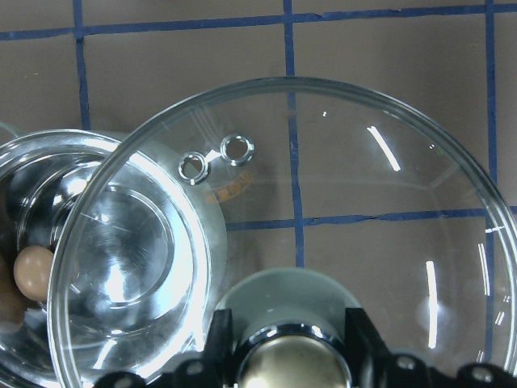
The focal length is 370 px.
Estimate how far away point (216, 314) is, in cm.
14.4
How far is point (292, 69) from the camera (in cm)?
43.2
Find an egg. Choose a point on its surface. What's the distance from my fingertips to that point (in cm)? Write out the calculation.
Where the fingertips would meet: at (288, 331), depth: about 16.0 cm
Egg: at (33, 263), depth: about 37.3 cm
Ahead = object depth - fingertip depth = 37.3 - 16.0 = 21.3 cm
Right of the fingertips: about -24.1 cm
Down from the fingertips: about 1.2 cm
Distance = sqrt(ahead^2 + right^2 + down^2) = sqrt(21.3^2 + (-24.1)^2 + 1.2^2) = 32.2 cm
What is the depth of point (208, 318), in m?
0.335
